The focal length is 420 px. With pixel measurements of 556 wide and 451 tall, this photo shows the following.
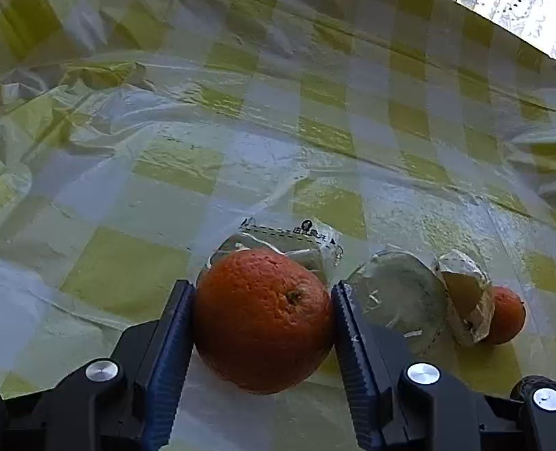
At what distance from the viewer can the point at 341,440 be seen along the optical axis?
18.2 centimetres

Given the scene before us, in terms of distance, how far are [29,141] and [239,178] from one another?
157 millimetres

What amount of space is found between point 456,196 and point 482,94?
0.851 ft

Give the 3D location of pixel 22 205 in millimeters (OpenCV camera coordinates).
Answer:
(-148, -9, 214)

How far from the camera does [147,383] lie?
0.074m

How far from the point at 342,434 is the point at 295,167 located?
0.218m

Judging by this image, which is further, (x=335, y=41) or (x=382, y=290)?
(x=335, y=41)

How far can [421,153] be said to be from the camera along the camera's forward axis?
448 millimetres

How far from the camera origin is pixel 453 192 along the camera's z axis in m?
0.399

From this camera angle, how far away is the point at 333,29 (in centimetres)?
53.2

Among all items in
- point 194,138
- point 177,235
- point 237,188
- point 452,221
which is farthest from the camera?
point 452,221

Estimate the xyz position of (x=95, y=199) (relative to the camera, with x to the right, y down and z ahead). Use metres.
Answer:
(-0.113, -0.015, 0.244)

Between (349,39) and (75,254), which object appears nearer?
(75,254)

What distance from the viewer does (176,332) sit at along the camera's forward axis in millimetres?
94

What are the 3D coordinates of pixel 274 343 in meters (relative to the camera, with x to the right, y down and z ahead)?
(-0.001, 0.029, 0.101)

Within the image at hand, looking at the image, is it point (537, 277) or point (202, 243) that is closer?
point (202, 243)

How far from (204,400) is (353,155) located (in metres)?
0.279

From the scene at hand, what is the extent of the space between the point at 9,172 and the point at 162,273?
0.121m

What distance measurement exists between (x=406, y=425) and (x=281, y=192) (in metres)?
0.250

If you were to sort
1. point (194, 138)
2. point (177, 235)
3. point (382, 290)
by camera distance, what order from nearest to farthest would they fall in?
point (382, 290)
point (177, 235)
point (194, 138)

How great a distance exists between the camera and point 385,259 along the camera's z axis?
0.743 ft

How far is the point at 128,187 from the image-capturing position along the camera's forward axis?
0.262m

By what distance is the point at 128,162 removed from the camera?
0.919ft
